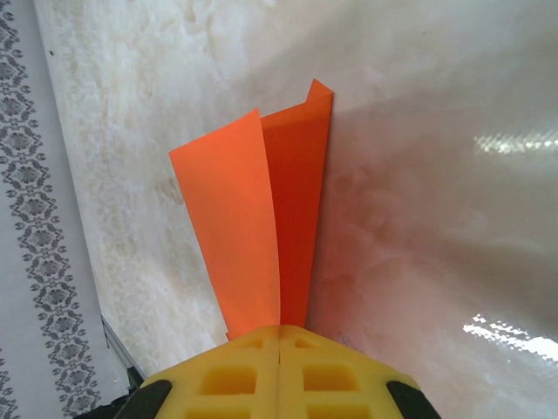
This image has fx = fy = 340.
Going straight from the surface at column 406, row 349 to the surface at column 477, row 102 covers 8.3 cm.
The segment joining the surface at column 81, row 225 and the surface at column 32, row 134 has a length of 18.3 cm.
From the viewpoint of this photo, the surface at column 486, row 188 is 9.0 cm away.
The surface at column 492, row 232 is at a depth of 9.1 cm.
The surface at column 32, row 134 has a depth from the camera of 59.6 cm.
